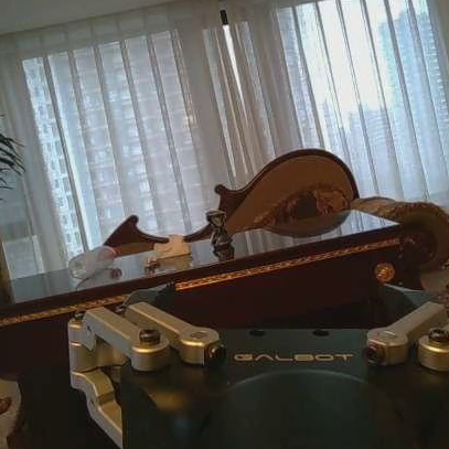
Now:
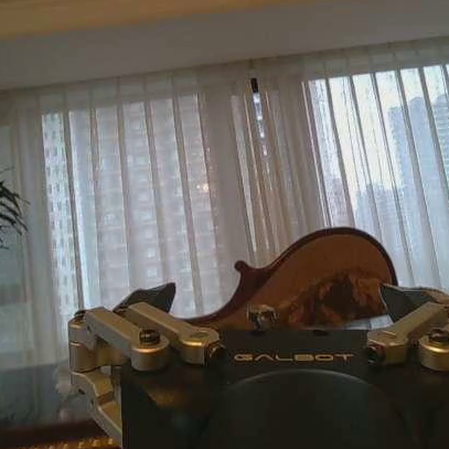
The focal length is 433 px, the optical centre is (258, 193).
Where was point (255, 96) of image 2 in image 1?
[225, 28]
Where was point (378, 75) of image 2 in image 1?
[343, 0]
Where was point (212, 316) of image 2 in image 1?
[197, 233]
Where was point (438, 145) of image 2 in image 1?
[401, 65]
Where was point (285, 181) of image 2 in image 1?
[258, 109]
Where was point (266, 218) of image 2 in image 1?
[243, 145]
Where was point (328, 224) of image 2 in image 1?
[299, 146]
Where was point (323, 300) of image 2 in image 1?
[291, 213]
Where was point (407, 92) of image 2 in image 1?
[371, 15]
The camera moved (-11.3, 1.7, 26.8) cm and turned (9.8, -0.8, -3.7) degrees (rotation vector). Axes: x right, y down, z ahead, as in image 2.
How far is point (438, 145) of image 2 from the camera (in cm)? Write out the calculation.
Match in image 1: (401, 65)
Lens distortion: small
With the camera's turn undone = (401, 65) rotated by (-9.8, 0.8, 3.7) degrees = (408, 151)
Parallax in x = 408 - 438 = -30 px
Pixels from centre = 408 - 258 = 150 px
Depth = (focal length * move right - pixels from centre * move ahead) / parallax = (433 * (-11.3) - 150 * 26.8) / (-30) = (-4892.9 - 4020) / (-30) = -8912.9 / (-30) = 297.1 cm
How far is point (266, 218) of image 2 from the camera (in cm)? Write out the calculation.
Match in image 1: (243, 145)
Lens distortion: small
With the camera's turn undone = (243, 145) rotated by (-9.8, 0.8, 3.7) degrees = (250, 219)
Parallax in x = 250 - 266 = -16 px
Pixels from centre = 250 - 258 = -8 px
Depth = (focal length * move right - pixels from centre * move ahead) / parallax = (433 * (-11.3) - (-8) * 26.8) / (-16) = (-4892.9 - (-214.4)) / (-16) = -4678.5 / (-16) = 292.4 cm
